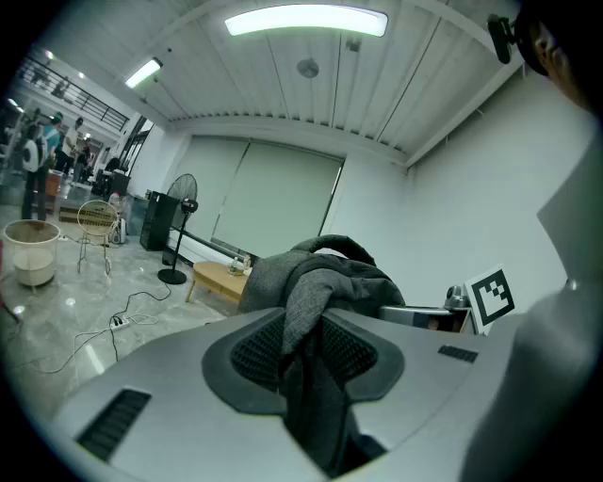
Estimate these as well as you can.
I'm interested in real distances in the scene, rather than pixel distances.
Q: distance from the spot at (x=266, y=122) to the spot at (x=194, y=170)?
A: About 6.8 feet
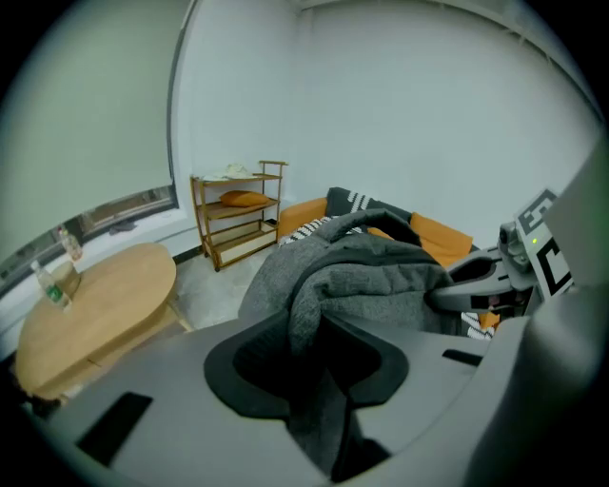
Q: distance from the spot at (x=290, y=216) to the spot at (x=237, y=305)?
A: About 2.6 feet
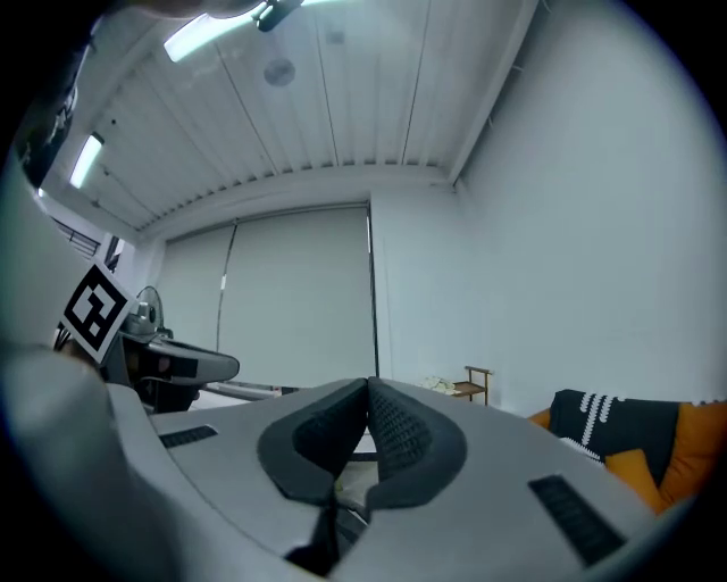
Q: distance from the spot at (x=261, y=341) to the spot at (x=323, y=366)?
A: About 2.6 feet
